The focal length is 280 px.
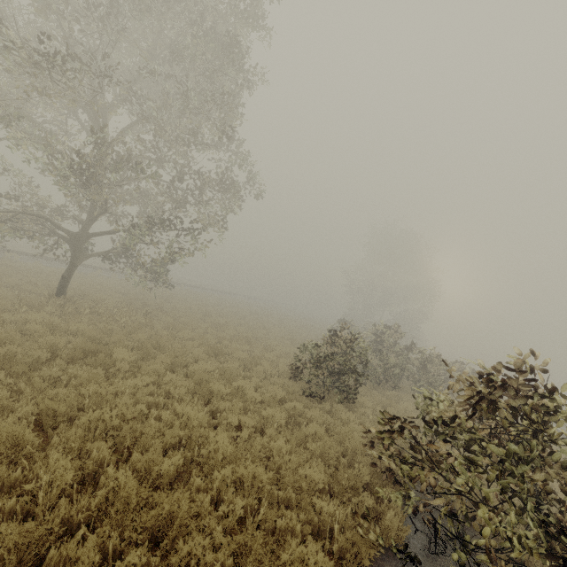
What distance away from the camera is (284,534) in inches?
179

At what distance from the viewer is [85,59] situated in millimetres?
13484

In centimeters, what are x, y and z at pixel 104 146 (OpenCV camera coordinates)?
(-654, -499, 1033)

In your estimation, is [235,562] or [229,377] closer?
[235,562]

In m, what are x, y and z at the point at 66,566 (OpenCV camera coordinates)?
(-2.26, 2.95, 2.96)

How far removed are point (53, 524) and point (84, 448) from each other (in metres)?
1.48

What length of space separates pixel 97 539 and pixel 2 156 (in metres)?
17.8

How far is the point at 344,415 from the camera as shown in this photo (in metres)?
9.05

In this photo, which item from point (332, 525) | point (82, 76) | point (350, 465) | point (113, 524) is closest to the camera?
point (113, 524)

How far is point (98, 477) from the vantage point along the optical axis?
4656 mm

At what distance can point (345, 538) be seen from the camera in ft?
14.9

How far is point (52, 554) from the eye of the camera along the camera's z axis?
315cm

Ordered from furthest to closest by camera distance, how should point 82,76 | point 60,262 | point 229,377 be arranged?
point 60,262, point 82,76, point 229,377

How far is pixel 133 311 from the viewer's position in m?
14.2

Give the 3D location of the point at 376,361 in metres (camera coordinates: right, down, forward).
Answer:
(4.96, 4.16, 15.03)

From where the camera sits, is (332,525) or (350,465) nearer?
(332,525)

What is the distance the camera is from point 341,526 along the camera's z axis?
16.1 ft

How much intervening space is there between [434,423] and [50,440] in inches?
264

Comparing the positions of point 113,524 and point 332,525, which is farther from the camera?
point 332,525

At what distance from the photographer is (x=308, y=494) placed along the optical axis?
18.4 feet

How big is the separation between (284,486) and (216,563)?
2.14 meters
